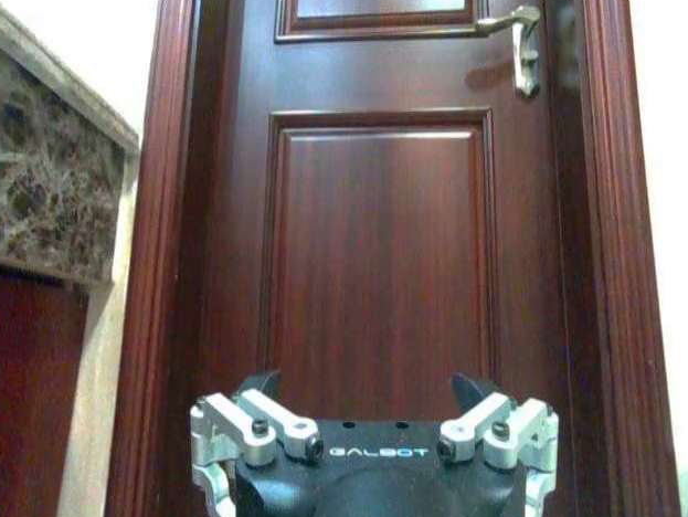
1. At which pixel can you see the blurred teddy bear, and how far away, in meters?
I can't find the blurred teddy bear in this picture.
2. What's the range from the camera to point (x=341, y=65)? Round it.
That's 0.76 m.
3. How far is point (x=414, y=229) from where the picture was taken? Round it.
Point (x=414, y=229) sits about 0.69 m away.
4. Find a door. Give the pixel, then the depth in meters.
(x=378, y=246), 0.69 m
5. The silver lever handle at (x=520, y=43) is how far from point (x=190, y=289)? Round it.
~0.74 m
